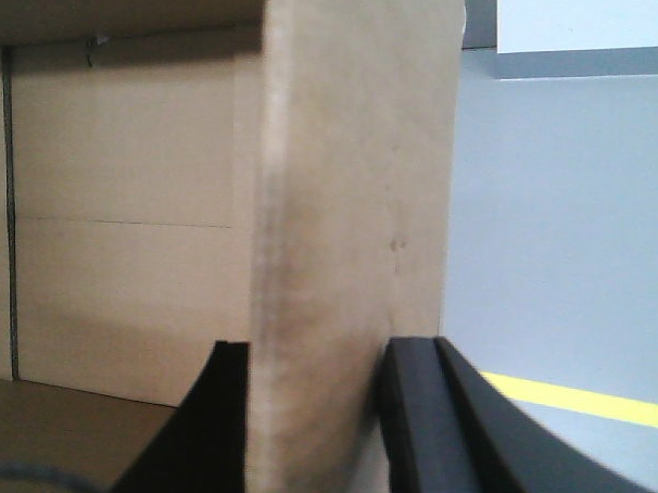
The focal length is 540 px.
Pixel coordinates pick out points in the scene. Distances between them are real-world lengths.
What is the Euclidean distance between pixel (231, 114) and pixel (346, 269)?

11.0 inches

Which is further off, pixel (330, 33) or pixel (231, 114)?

pixel (231, 114)

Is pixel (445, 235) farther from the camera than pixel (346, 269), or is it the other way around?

pixel (445, 235)

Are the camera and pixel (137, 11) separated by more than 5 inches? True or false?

true

